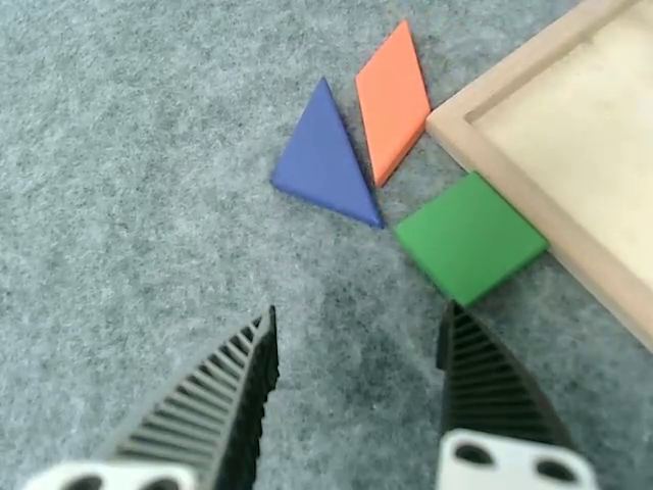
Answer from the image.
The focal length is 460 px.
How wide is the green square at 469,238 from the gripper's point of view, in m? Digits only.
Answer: 0.037
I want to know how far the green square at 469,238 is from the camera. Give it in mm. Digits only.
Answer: 153
